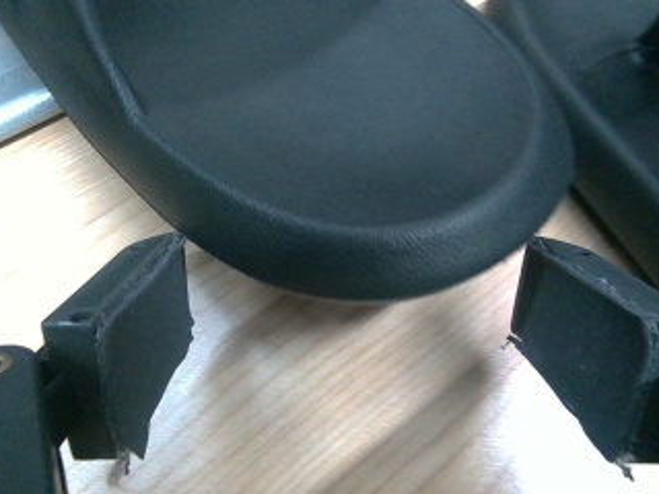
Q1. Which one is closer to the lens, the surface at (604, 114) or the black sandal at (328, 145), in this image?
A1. The black sandal at (328, 145)

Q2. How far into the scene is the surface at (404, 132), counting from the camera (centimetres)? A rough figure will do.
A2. 10 centimetres

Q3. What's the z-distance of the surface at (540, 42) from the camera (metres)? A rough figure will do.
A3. 0.14 metres

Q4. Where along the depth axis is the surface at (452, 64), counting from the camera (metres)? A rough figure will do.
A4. 0.11 metres

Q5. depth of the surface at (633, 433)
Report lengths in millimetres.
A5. 67 millimetres

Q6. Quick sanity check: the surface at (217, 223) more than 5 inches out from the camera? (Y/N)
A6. N

